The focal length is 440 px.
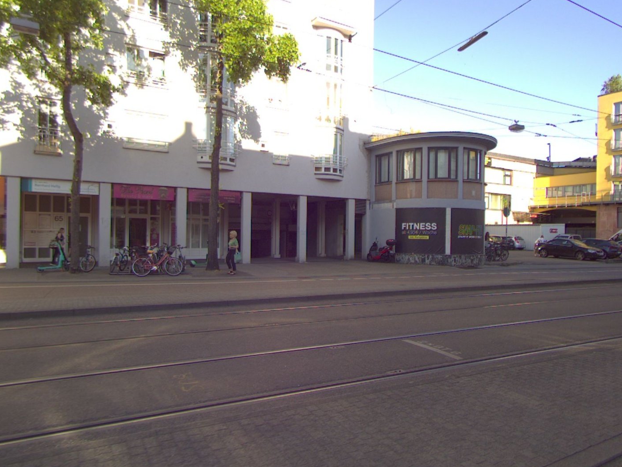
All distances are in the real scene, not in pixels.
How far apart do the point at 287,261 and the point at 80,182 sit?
980 cm

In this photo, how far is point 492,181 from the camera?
175 feet

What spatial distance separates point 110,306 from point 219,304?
2.14 meters

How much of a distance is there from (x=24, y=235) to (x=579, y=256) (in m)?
33.1

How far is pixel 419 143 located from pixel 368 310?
16.3 metres

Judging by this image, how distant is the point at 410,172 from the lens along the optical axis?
2395cm

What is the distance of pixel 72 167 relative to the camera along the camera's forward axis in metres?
14.5

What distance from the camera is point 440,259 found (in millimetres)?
23089

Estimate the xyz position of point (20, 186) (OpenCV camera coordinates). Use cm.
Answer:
(-1144, -178, 1667)

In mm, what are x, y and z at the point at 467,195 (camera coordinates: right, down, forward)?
(8250, -1954, 23428)

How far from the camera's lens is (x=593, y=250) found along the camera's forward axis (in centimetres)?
3075

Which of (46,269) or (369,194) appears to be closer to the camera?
(46,269)

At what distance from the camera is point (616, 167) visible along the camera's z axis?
48.4 metres

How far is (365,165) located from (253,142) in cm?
736

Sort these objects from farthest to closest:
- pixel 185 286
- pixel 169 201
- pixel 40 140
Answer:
pixel 169 201, pixel 40 140, pixel 185 286

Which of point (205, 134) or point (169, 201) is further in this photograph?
point (169, 201)

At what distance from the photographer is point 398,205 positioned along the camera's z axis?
24003 millimetres

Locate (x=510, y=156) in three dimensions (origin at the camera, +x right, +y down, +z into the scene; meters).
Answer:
(24.58, -9.18, 55.00)

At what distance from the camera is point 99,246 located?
1808cm

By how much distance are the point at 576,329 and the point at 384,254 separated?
1668 centimetres

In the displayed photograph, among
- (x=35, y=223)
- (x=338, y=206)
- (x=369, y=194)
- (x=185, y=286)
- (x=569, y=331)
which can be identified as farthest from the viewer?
(x=338, y=206)

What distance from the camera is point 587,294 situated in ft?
38.8

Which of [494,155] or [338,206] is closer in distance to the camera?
[338,206]
